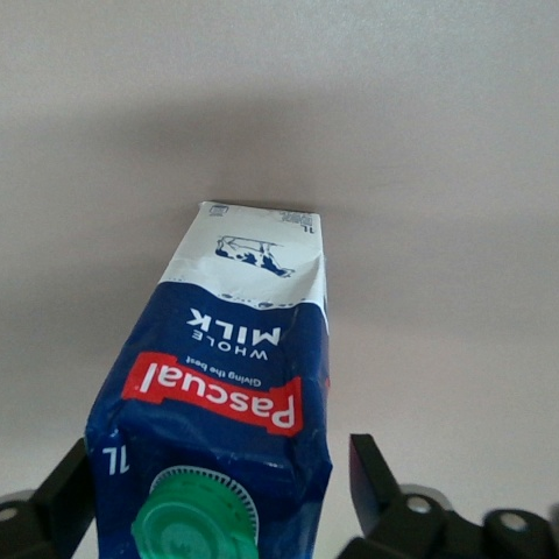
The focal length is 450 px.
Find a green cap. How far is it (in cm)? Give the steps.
Location: (195, 523)
Edge pixels: (139, 512), (255, 512)
Size in pixels = 255 − 139 = 116 px
Actual size ≈ 3.3 cm
Depth = focal length × actual size ÷ size in pixels = 450 × 3.3 ÷ 116 = 12.8 cm
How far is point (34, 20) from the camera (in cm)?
24.5
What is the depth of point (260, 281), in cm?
21.1
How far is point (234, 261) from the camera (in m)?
0.222
